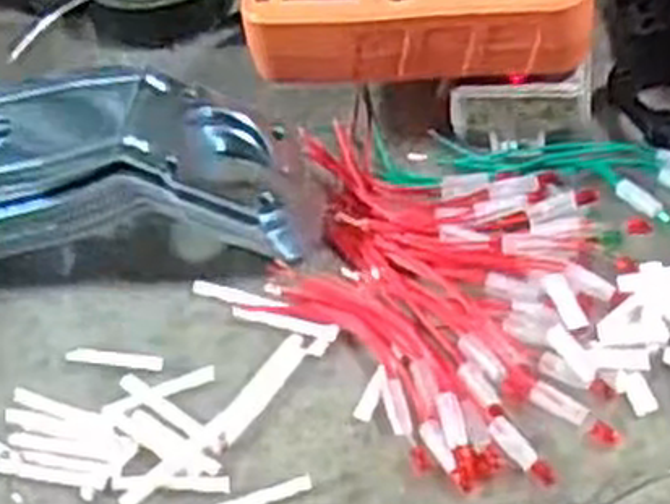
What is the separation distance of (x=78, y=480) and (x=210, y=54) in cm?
21.6

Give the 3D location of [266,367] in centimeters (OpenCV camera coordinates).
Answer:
(-2.3, 3.9, 39.3)

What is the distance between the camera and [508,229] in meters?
0.411

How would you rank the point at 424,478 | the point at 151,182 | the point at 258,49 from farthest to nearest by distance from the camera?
the point at 258,49, the point at 151,182, the point at 424,478

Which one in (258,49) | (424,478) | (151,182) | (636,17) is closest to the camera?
(424,478)

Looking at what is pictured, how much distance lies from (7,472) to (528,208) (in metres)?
0.198

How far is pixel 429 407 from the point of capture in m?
0.366

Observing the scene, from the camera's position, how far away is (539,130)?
1.452 feet

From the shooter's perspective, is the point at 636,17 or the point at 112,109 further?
the point at 636,17

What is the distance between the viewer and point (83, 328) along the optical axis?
0.416 meters

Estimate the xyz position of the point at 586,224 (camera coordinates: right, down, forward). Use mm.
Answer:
(89, -10, 408)

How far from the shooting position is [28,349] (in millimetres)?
412

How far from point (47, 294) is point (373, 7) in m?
0.158

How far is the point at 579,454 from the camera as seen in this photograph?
0.354 metres

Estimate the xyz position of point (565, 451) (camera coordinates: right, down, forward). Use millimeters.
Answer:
(72, 62, 354)

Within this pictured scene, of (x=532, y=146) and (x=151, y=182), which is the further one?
(x=532, y=146)

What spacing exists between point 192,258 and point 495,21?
14.0 centimetres

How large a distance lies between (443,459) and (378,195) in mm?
117

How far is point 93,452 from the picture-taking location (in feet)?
1.227

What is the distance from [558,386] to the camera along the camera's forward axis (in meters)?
0.367

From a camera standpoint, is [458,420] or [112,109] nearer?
[458,420]

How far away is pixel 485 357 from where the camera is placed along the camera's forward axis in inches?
14.91

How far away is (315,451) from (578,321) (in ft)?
0.317
